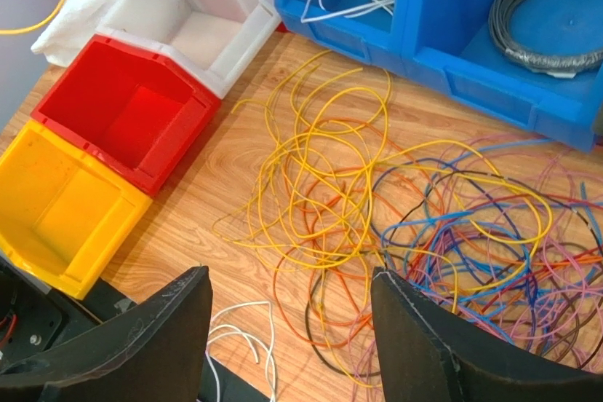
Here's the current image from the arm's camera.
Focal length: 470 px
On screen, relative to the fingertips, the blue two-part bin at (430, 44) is higher.
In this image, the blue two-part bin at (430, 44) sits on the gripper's right.
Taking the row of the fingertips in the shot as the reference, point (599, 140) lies above it.
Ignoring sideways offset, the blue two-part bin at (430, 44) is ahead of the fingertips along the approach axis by 26.7 cm.
